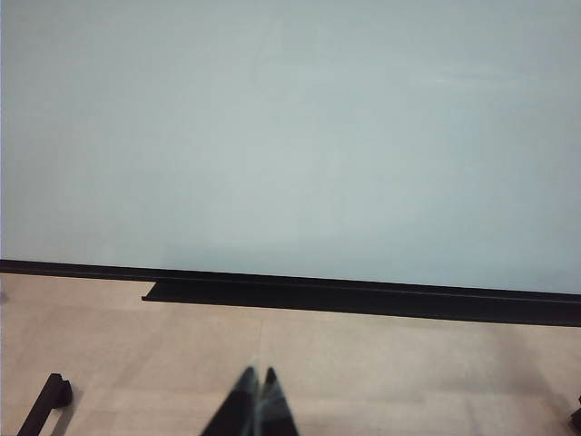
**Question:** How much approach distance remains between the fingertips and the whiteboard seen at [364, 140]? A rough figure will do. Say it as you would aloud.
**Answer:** twenty-seven centimetres

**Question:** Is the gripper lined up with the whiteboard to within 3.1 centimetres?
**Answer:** no

